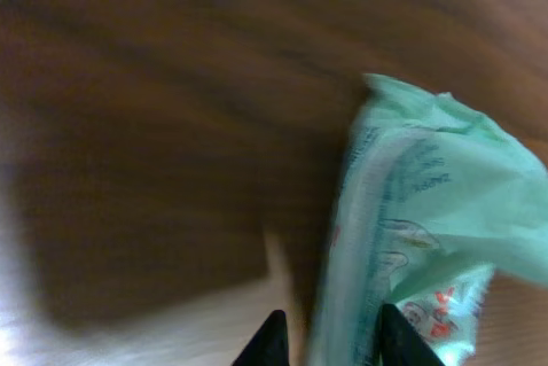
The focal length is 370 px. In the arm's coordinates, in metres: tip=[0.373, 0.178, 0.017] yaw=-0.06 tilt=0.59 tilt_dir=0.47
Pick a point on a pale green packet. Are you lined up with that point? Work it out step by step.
Pale green packet: pixel (449, 211)
Going straight down, the gripper lands at: (322, 339)
Error right in the picture: about 0.049 m
Error up in the picture: about 0.029 m
Picture right, in the arm's axes = (cos(yaw), sin(yaw)) = (cos(-0.06), sin(-0.06)) = (0.998, -0.060)
Picture up, in the arm's axes = (-sin(yaw), cos(yaw)) = (0.060, 0.998)
Move = error right * picture right + error up * picture up = 0.049 * (0.998, -0.060) + 0.029 * (0.060, 0.998) = (0.051, 0.026) m
New position = tip + move = (0.373, 0.178) + (0.051, 0.026) = (0.424, 0.204) m
Length of the move = sqrt(0.051^2 + 0.026^2) = 0.057 m
Lined up (within 0.02 m)? 0.057 >= 0.02, so no
